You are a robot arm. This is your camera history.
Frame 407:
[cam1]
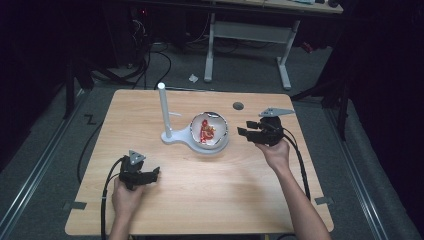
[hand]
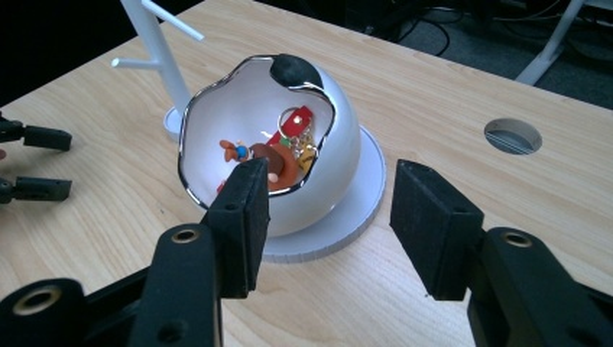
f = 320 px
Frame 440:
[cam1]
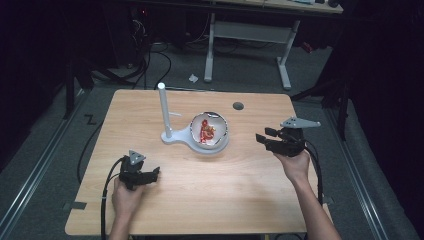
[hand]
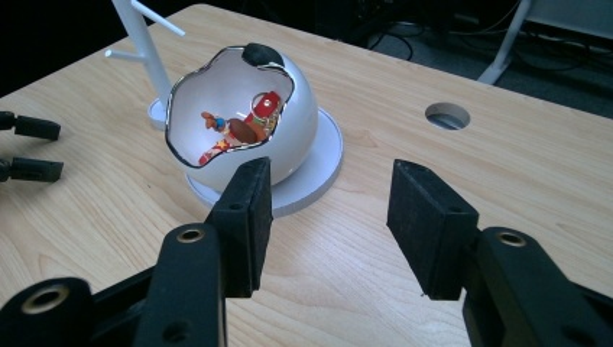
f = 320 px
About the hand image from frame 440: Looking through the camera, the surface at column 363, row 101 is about 39.0 centimeters away.
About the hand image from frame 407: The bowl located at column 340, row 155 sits 18.9 centimeters from the camera.
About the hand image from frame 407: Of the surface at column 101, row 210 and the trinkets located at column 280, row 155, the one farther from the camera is the surface at column 101, row 210.
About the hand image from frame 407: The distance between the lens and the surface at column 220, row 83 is 25.2 centimeters.
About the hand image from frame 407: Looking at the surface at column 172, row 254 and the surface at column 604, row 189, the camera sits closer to the surface at column 172, row 254.
